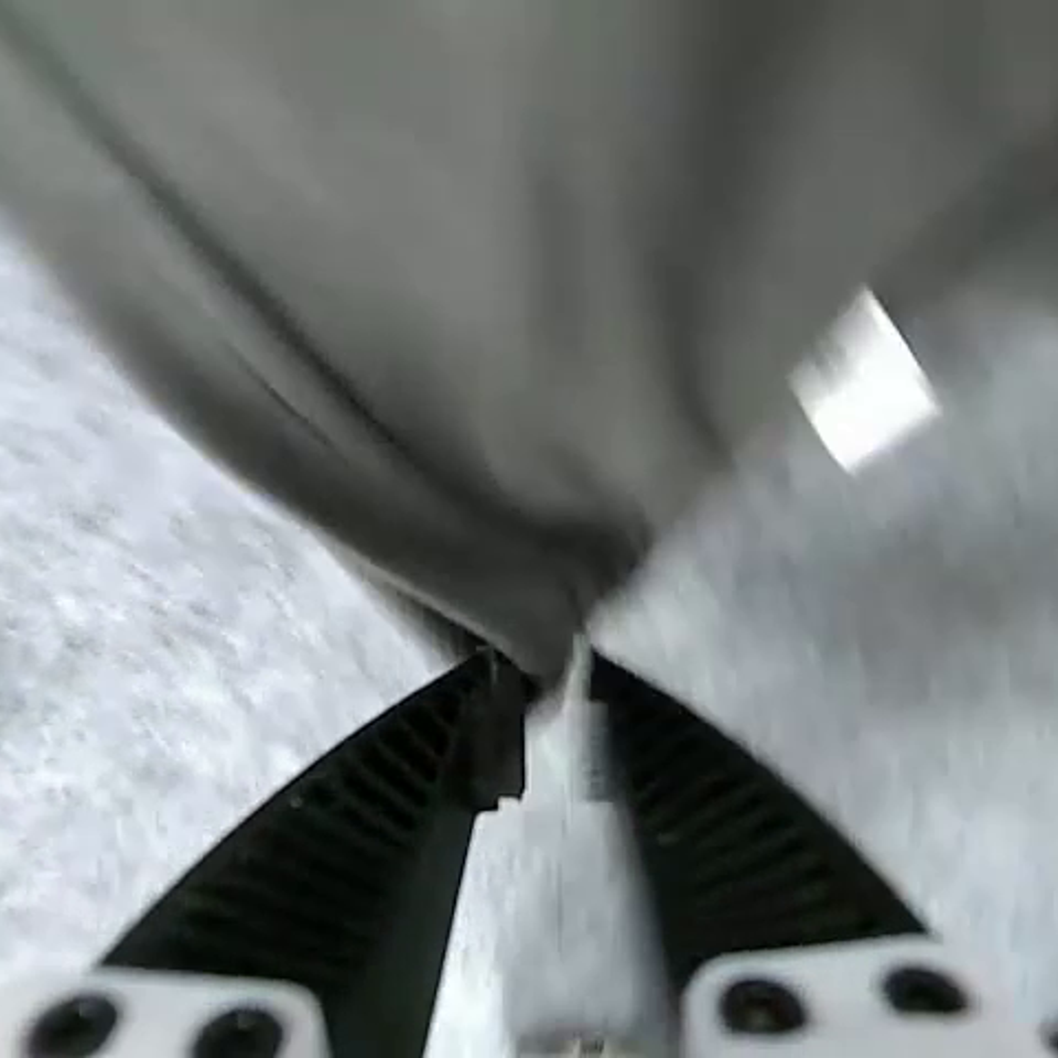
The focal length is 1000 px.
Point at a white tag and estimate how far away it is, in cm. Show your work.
Position in the image: (862, 380)
Opposite edges: (805, 415), (909, 348)
Size in the image = sqrt((909 - 805)^2 + (415 - 348)^2) = 124 px
Physical size ≈ 1.9 cm
Distance = focal length * physical size / size in the image = 1000 * 1.9 / 124 = 15.3 cm
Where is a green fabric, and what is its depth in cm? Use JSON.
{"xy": [505, 331], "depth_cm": 15.4}
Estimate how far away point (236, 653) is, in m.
0.189
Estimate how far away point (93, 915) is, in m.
0.225
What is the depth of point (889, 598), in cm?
18.1
